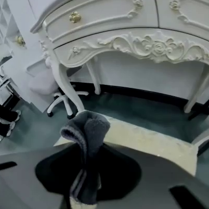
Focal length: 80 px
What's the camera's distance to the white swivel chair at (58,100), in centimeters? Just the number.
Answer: 78.3
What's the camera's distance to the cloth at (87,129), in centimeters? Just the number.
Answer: 9.2
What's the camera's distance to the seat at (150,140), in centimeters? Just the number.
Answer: 15.0
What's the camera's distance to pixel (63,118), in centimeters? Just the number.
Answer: 76.4
